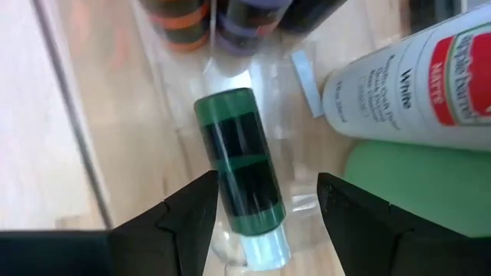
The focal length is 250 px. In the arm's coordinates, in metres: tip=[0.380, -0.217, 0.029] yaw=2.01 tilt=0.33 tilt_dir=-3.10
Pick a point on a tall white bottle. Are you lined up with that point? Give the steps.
Tall white bottle: at (414, 84)
Spot straight below the gripper: (266, 177)
Offset right in the picture ≈ 0.046 m
Offset up in the picture ≈ 0.039 m
Picture right, in the arm's axes = (cos(yaw), sin(yaw)) = (cos(2.01), sin(2.01)) = (-0.425, 0.905)
Picture up, in the arm's axes = (-sin(yaw), cos(yaw)) = (-0.905, -0.425)
Move = offset right × picture right + offset up × picture up = 0.046 × (-0.425, 0.905) + 0.039 × (-0.905, -0.425) = (-0.055, 0.025) m
Goal = tip + move = (0.380, -0.217) + (-0.055, 0.025) = (0.325, -0.192) m
Distance to move = √((-0.055)² + 0.025²) = 0.060 m
Lined up (within 0.02 m)? 0.060 ≥ 0.02, so no
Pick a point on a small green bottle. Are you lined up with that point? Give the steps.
Small green bottle: at (242, 176)
Spot straight below the gripper: (266, 177)
Offset right in the picture ≈ -0.012 m
Offset up in the picture ≈ 0.001 m
Picture right, in the arm's axes = (cos(yaw), sin(yaw)) = (cos(2.01), sin(2.01)) = (-0.425, 0.905)
Picture up, in the arm's axes = (-sin(yaw), cos(yaw)) = (-0.905, -0.425)
Move = offset right × picture right + offset up × picture up = -0.012 × (-0.425, 0.905) + 0.001 × (-0.905, -0.425) = (0.004, -0.011) m
Goal = tip + move = (0.380, -0.217) + (0.004, -0.011) = (0.384, -0.228) m
Distance to move = √(0.004² + (-0.011)²) = 0.012 m
Lined up (within 0.02 m)? 0.012 < 0.02, so yes
